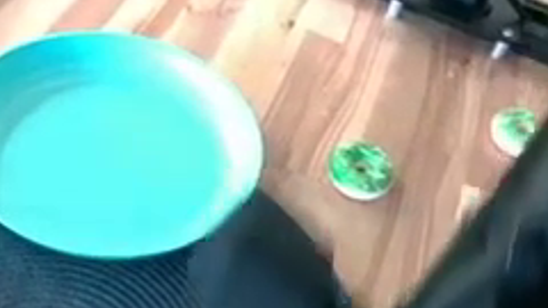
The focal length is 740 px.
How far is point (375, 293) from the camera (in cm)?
51.3
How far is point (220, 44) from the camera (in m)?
0.629
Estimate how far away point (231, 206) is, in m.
0.498
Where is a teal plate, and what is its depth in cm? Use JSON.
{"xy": [103, 128], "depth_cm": 52.9}
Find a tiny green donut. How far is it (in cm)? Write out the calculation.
Location: (364, 172)
Edges: (329, 171), (391, 171)
Size in the image = 391 - 329 = 62 px
Actual size: about 5.0 cm
Depth = focal length * actual size / size in the image = 740 * 5.0 / 62 = 59.7 cm
